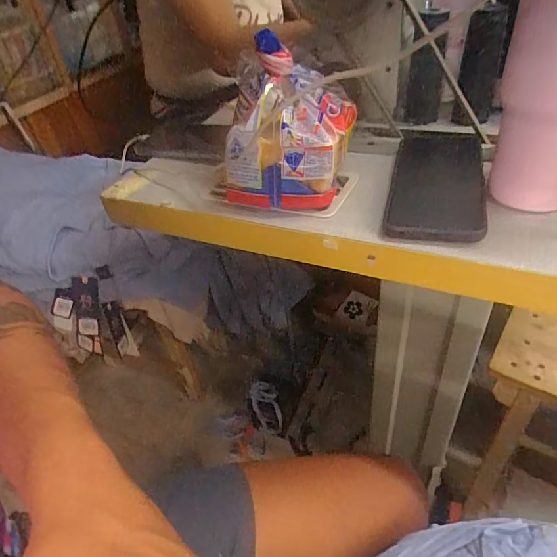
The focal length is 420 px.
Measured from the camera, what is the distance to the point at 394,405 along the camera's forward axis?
586 millimetres

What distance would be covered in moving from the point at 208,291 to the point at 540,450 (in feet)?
2.29

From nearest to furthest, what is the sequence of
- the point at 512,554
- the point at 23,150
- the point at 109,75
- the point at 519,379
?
the point at 512,554, the point at 519,379, the point at 23,150, the point at 109,75

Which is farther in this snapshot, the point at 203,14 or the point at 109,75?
the point at 109,75

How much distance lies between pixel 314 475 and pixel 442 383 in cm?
22.6

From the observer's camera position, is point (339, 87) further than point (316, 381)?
No

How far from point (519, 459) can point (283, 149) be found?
782 millimetres

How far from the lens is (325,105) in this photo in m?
0.37

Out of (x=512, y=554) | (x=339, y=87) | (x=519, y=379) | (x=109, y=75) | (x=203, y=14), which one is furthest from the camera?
(x=109, y=75)

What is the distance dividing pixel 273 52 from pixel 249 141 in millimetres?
84

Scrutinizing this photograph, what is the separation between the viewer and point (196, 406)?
1.14m

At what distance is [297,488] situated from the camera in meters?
0.40

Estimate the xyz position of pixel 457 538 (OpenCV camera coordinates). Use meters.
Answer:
(0.150, 0.217, 0.354)

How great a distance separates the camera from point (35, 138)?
905 mm

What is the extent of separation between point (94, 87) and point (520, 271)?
3.865 ft

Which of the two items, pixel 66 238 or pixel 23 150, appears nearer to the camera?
pixel 66 238

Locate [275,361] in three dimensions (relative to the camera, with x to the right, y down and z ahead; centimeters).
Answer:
(-0.8, 21.5, 109.6)

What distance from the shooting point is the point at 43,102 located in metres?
0.92

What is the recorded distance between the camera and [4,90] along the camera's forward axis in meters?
0.86

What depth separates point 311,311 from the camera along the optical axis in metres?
1.09

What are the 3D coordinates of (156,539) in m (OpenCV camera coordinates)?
(-0.052, 0.111, 0.181)

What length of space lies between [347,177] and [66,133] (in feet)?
2.57

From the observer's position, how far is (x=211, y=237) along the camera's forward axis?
0.42 meters
